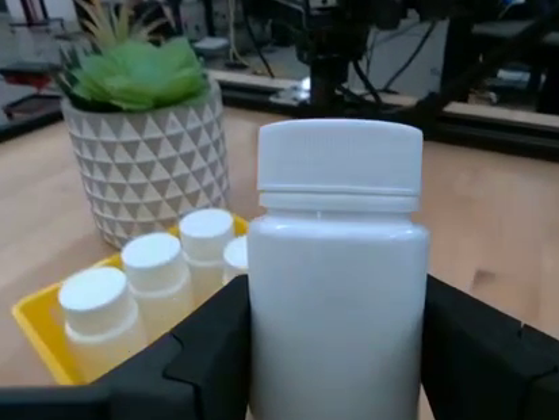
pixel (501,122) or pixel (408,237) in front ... pixel (408,237)
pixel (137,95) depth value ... 0.32 meters
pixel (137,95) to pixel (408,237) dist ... 0.28 meters
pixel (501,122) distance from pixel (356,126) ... 0.59 meters
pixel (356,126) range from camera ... 0.08 meters
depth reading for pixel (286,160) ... 0.08 meters
